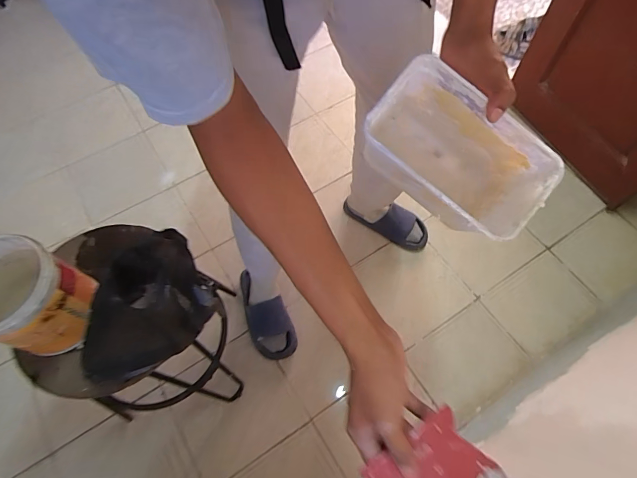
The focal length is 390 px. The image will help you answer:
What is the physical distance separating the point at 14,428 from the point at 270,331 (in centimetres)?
78.4

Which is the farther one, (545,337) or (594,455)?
(545,337)

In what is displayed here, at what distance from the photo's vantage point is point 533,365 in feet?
3.52

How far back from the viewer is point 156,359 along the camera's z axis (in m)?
0.65

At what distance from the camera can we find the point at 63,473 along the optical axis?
97.7cm

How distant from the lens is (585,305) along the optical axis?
3.749 ft

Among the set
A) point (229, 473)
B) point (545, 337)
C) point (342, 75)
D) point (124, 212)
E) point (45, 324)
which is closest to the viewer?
point (45, 324)

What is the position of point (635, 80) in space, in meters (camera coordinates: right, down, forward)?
(0.824, -0.411, 0.988)

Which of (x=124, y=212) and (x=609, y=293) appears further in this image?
(x=124, y=212)

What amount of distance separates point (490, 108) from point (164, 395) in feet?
3.56

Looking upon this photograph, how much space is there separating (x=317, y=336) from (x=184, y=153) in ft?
3.13

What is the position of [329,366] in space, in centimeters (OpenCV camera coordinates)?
(3.3, 37.1, 112.3)

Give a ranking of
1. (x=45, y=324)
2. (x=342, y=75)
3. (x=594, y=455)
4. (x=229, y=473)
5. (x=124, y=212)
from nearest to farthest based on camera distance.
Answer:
(x=594, y=455) → (x=45, y=324) → (x=229, y=473) → (x=124, y=212) → (x=342, y=75)

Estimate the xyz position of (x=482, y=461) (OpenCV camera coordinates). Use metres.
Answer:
(0.157, 0.214, 0.367)

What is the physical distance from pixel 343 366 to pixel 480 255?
552 mm

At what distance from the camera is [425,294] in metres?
1.19

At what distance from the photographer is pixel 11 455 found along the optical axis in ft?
3.31

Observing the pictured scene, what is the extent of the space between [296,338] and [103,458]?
0.58 meters

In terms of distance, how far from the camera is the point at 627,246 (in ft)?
4.01

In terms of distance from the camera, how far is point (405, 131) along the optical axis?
52.7 centimetres

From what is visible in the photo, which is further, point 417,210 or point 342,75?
point 342,75

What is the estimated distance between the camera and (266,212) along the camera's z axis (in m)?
0.36

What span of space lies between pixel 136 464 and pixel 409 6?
3.930ft
